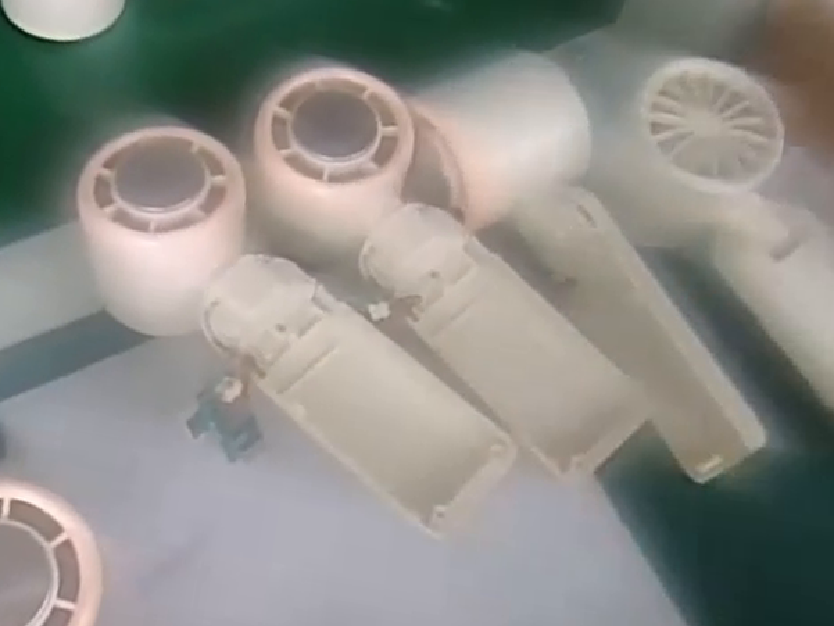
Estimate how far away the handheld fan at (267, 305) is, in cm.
35.5
